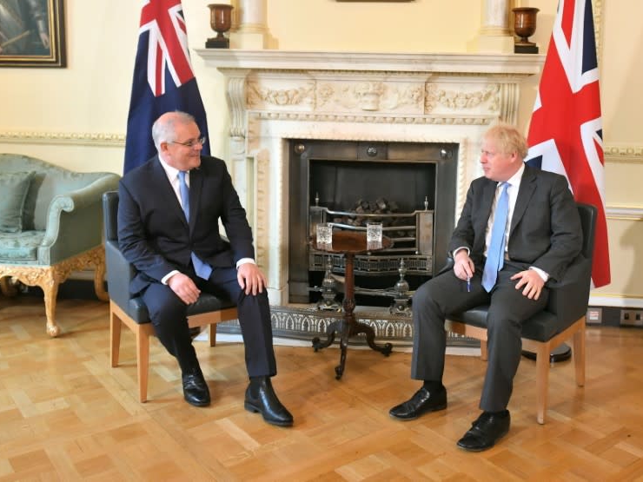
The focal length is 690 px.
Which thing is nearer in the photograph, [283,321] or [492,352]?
[492,352]

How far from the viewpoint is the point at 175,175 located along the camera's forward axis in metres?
2.91

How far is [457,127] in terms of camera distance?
3.76 metres

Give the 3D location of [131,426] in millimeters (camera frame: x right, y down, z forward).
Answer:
(-729, 714, 2639)

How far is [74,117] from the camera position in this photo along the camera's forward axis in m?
4.23

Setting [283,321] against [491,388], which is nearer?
[491,388]

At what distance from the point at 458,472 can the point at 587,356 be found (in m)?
1.46

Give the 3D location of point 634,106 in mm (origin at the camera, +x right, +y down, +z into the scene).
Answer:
(1707, -734, 3721)

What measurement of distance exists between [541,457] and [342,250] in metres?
1.22

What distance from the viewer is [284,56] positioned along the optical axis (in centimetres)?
365

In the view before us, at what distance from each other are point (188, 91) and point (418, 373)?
1.97 metres

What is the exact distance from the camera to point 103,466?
7.67ft

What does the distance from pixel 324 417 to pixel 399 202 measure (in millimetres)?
1741

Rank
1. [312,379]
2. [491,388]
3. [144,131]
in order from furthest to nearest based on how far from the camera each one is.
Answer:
[144,131]
[312,379]
[491,388]

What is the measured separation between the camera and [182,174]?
2.91m

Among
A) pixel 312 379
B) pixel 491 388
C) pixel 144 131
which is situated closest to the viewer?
pixel 491 388

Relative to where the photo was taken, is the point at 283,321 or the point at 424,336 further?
the point at 283,321

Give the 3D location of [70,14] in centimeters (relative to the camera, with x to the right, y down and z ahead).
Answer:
(-150, -136, 412)

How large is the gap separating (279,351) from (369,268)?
0.87 m

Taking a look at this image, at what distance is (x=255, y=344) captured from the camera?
277 centimetres

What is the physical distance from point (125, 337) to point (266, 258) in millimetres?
904

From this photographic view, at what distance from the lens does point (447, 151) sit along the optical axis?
153 inches

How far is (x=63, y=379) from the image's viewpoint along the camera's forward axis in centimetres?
309
